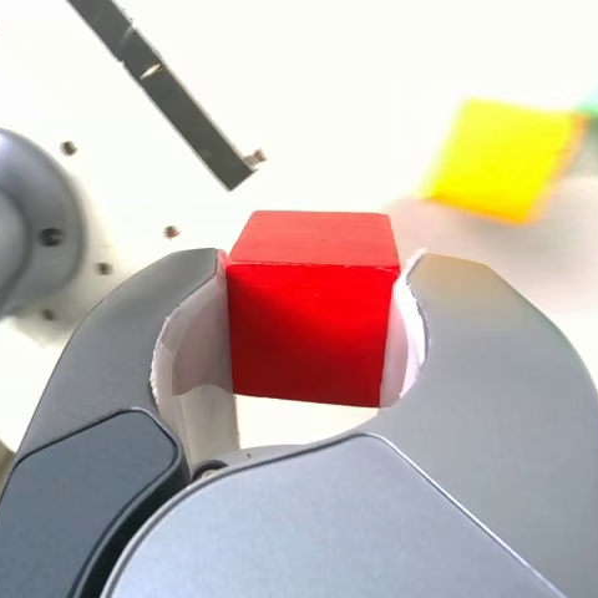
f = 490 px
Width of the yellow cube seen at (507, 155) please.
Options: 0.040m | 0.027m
0.040m

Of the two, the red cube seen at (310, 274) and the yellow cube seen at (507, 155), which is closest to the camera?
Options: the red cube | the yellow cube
the red cube

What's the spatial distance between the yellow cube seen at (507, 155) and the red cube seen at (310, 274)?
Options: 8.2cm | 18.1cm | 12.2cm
12.2cm

